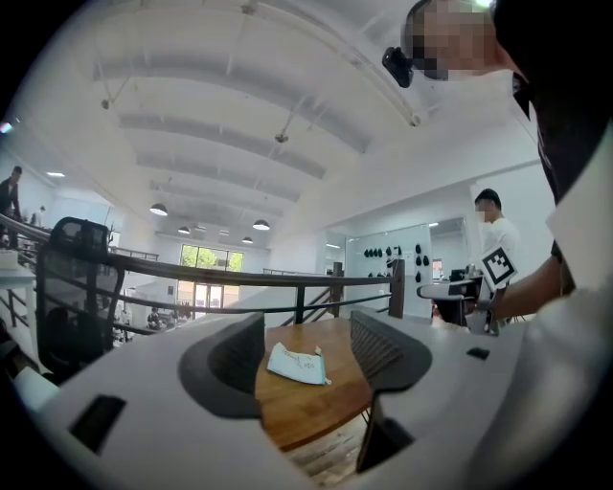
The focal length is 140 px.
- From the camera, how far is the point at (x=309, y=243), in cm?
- The camera is 438.8 cm from the point at (x=309, y=243).
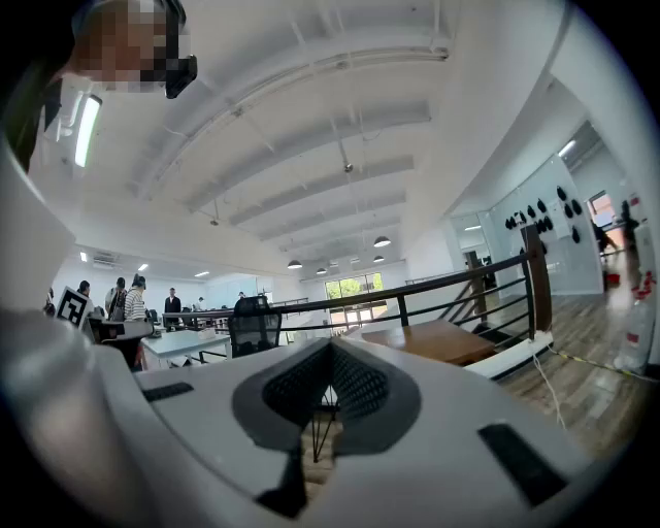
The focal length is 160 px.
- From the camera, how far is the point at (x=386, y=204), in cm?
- The camera is 475.6 cm from the point at (x=386, y=204).
